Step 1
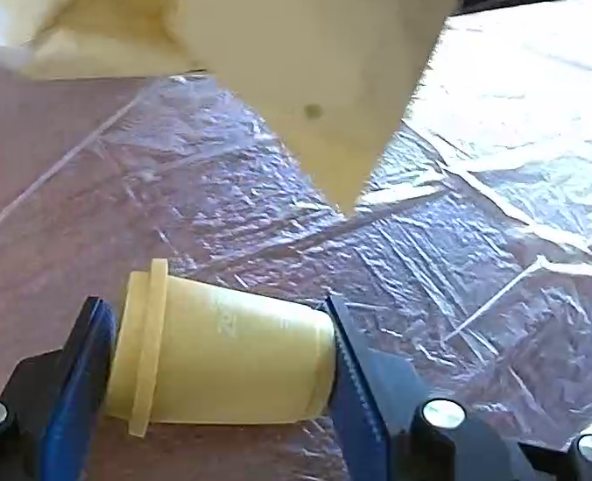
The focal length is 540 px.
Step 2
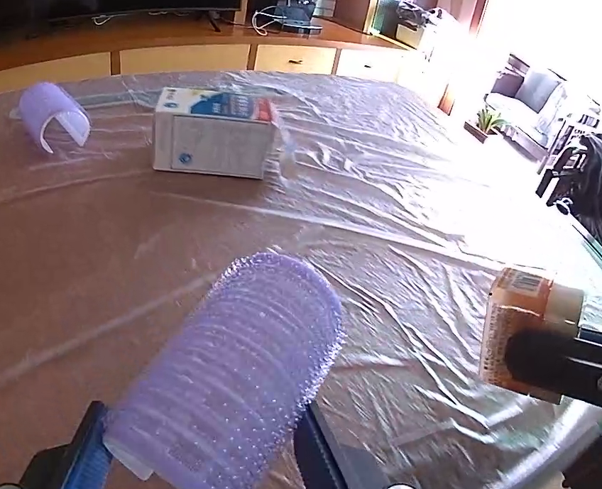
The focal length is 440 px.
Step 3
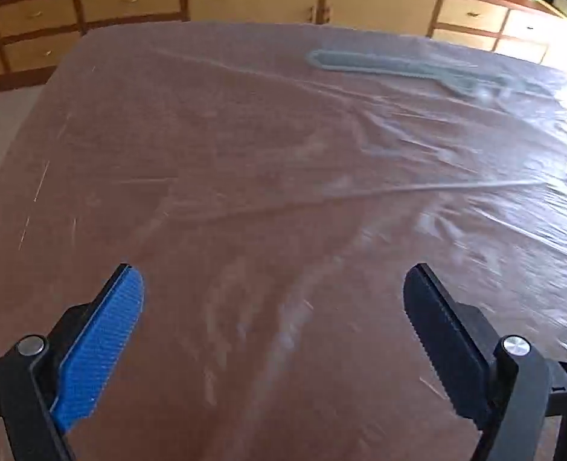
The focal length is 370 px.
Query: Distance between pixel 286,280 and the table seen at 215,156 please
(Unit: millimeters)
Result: 83 mm
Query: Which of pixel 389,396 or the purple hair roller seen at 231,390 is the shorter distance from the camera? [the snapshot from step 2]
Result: the purple hair roller seen at 231,390
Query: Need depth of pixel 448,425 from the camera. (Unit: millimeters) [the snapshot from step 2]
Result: 191 mm
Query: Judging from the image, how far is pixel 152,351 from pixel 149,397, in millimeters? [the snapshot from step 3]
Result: 20 mm
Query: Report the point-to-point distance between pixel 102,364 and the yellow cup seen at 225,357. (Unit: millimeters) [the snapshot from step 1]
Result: 24 mm
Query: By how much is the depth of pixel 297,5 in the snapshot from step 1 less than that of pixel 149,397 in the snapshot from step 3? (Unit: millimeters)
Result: 32 mm
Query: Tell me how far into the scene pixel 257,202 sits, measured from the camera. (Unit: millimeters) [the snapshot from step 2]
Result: 280 mm
